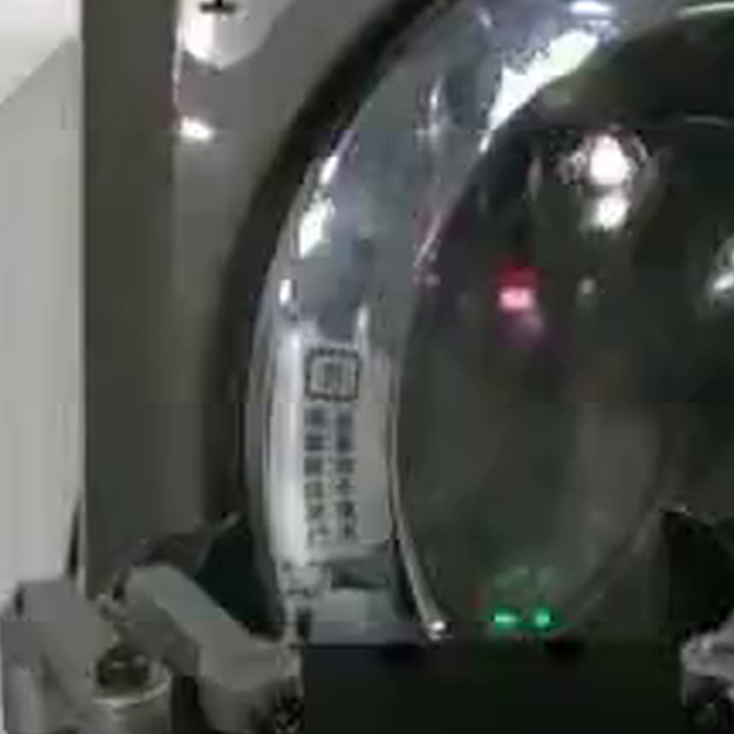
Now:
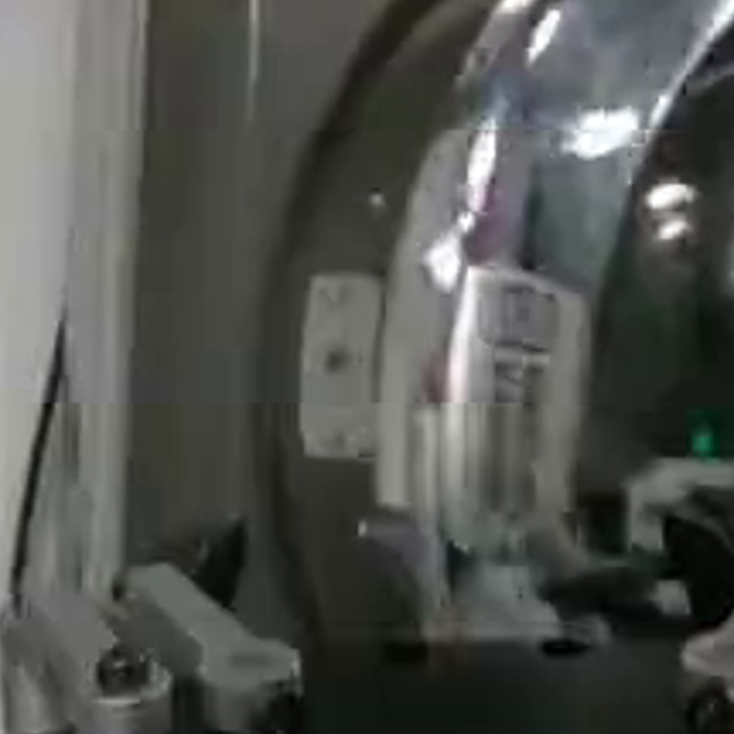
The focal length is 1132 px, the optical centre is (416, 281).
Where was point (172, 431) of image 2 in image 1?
[126, 511]
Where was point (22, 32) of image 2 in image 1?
[39, 135]
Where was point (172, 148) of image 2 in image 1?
[111, 245]
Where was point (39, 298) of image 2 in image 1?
[69, 387]
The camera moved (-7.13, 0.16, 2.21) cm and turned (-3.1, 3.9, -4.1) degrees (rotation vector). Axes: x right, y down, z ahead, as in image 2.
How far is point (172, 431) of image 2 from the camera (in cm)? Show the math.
Same point in image 1: (126, 511)
Lens distortion: small
Corrected for the turn = (126, 511) rotated by (3.1, -3.9, 4.1) degrees = (32, 428)
Parallax in x = 32 − 172 = -140 px
Pixels from centre = 32 − 416 = -384 px
Depth = (focal length × move right − pixels from centre × move ahead) / parallax = (1132 × (-7.13) − (-384) × 2.21) / (-140) = (-8071.16 − (-848.64)) / (-140) = -7222.52 / (-140) = 51.6 cm
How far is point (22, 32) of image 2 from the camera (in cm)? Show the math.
Same point in image 1: (39, 135)
Lens distortion: small
Corrected for the turn = (39, 135) rotated by (3.1, -3.9, 4.1) degrees = (-38, 37)
Parallax in x = -38 − 22 = -60 px
Pixels from centre = -38 − 416 = -454 px
Depth = (focal length × move right − pixels from centre × move ahead) / parallax = (1132 × (-7.13) − (-454) × 2.21) / (-60) = (-8071.16 − (-1003.34)) / (-60) = -7067.82 / (-60) = 117.8 cm
